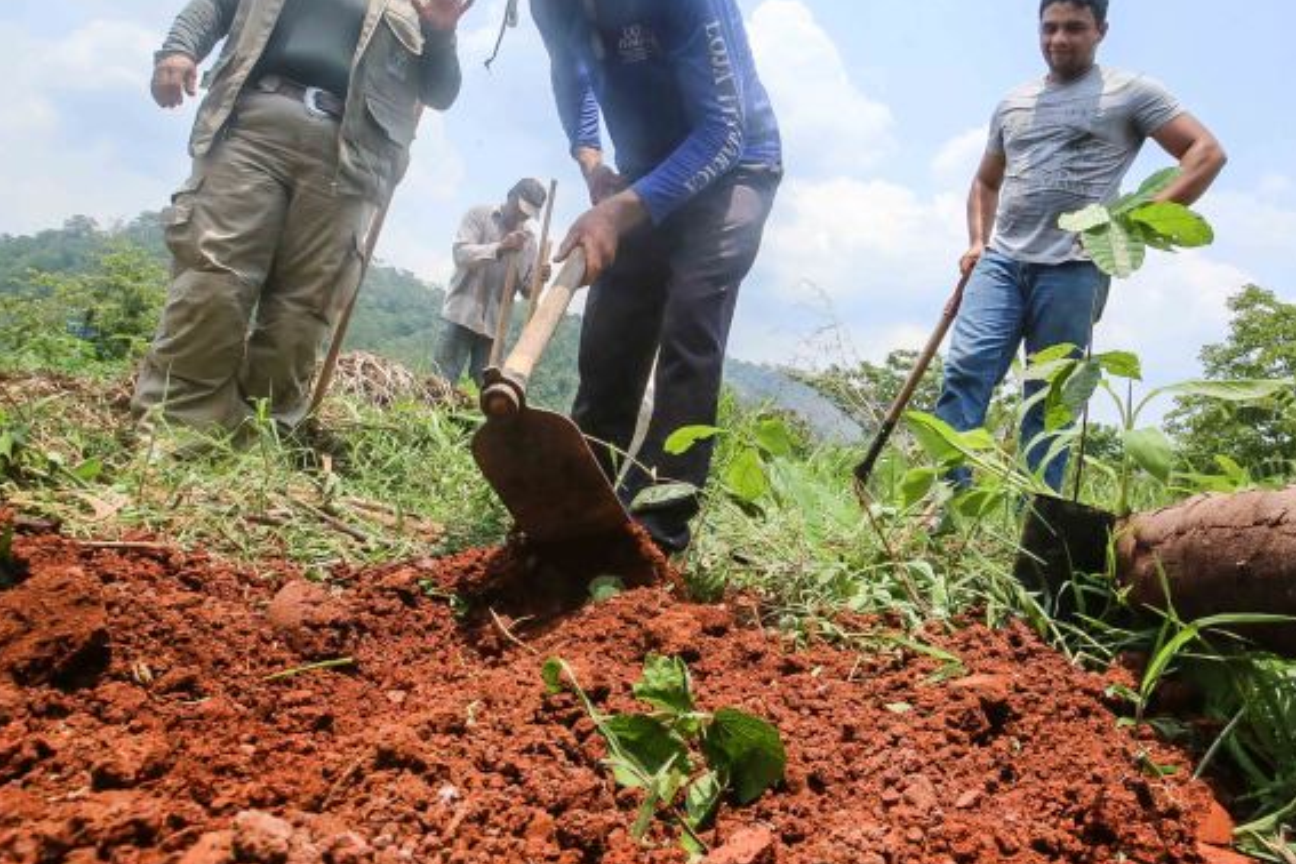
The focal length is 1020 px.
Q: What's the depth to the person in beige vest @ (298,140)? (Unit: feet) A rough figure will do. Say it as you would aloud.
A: Ten feet.
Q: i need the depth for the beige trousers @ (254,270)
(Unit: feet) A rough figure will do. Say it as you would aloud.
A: Ten feet.
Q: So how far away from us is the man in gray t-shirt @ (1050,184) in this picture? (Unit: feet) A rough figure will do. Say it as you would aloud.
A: Nine feet.
